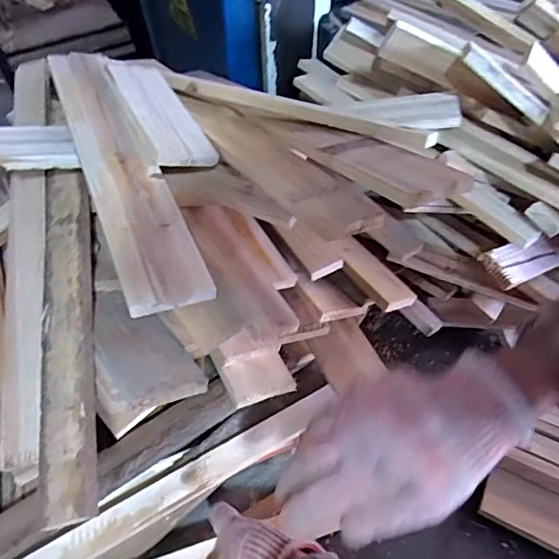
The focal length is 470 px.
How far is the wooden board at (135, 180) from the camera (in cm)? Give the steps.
Edge pixels: (90, 53), (175, 308)
Actual span ≈ 27.1 cm
Span in pixels = √((175 - 90)² + (308 - 53)²) = 269 px
Distance = focal length × actual span / span in pixels = 470 × 27.1 / 269 = 47.3 cm
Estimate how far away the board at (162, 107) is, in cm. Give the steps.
Edge pixels: (120, 61), (194, 167)
Actual span ≈ 14.5 cm
Span in pixels = √((194 - 120)² + (167 - 61)²) = 129 px
Distance = focal length × actual span / span in pixels = 470 × 14.5 / 129 = 52.8 cm
